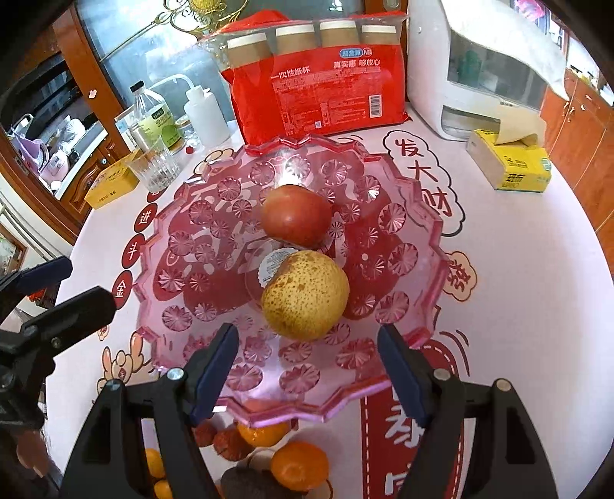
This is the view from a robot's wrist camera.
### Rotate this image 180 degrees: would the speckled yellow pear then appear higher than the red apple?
Yes

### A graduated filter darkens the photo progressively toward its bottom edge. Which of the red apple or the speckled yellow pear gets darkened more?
The speckled yellow pear

